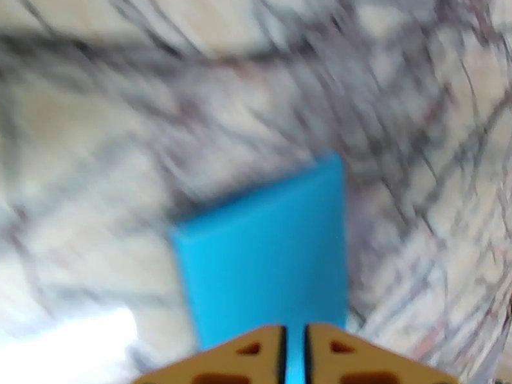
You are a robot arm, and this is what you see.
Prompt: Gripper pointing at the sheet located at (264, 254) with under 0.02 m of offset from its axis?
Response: No.

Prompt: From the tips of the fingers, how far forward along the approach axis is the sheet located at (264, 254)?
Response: 0.071 m.

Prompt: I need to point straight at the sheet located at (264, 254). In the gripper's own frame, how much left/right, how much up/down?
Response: 0.005 m to the left, then 0.045 m down.

